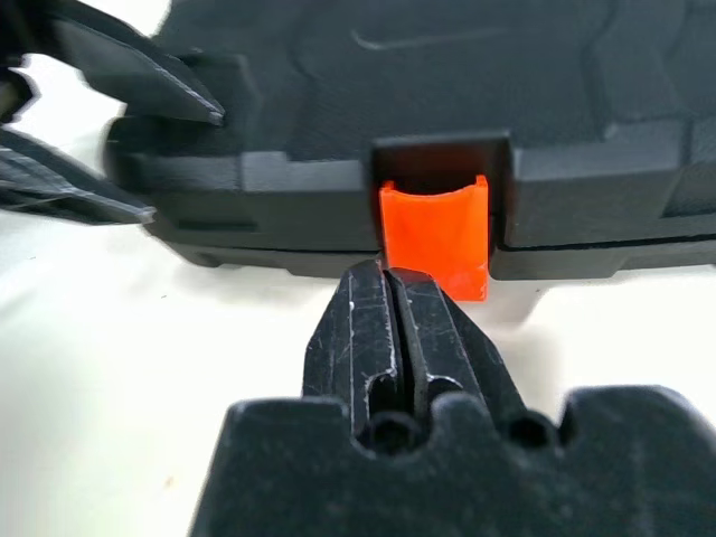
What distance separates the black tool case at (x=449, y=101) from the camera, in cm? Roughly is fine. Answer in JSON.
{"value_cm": 12}
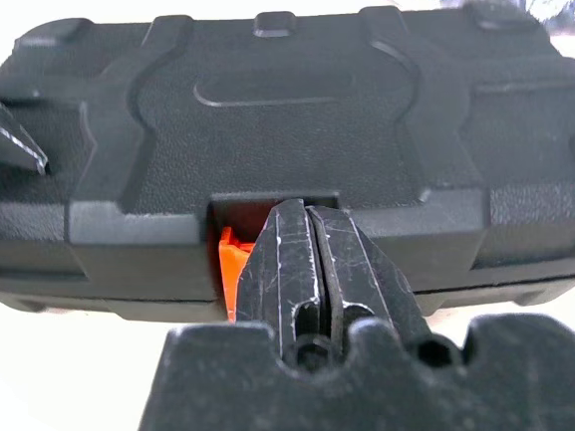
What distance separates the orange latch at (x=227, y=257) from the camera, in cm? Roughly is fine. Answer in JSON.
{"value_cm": 12}
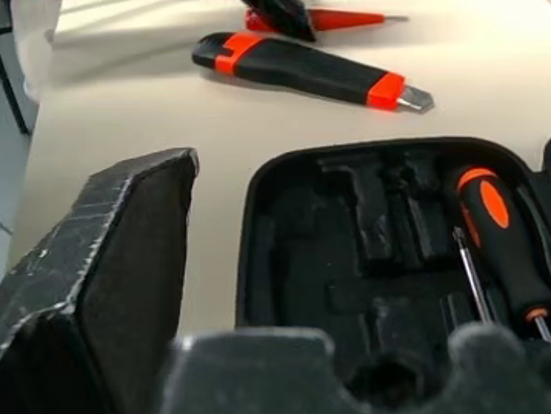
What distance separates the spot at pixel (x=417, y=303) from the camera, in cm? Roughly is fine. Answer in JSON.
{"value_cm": 25}
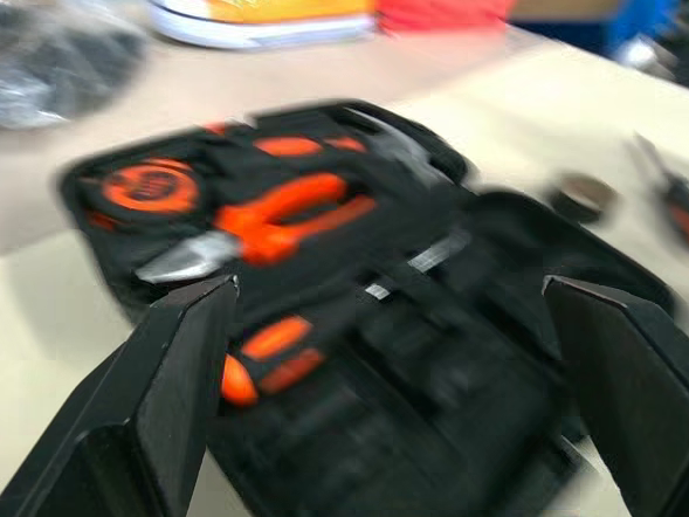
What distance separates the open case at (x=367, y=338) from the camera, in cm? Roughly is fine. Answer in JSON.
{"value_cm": 21}
